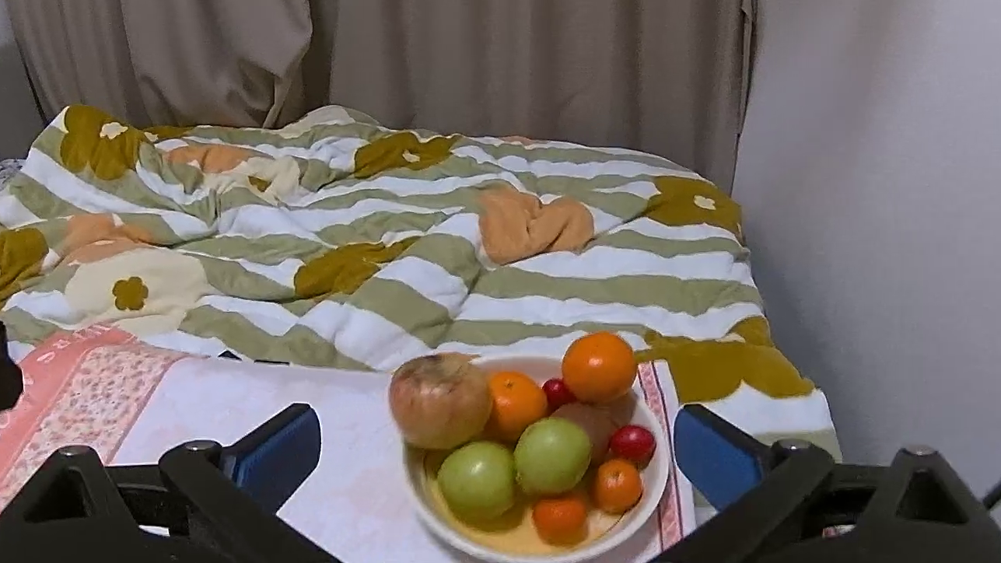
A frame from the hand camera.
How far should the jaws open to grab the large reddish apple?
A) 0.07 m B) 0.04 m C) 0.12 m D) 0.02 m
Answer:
A) 0.07 m
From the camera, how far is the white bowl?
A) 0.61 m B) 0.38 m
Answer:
B) 0.38 m
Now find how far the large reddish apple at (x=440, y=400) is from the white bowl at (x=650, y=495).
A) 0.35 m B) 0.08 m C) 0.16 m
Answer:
C) 0.16 m
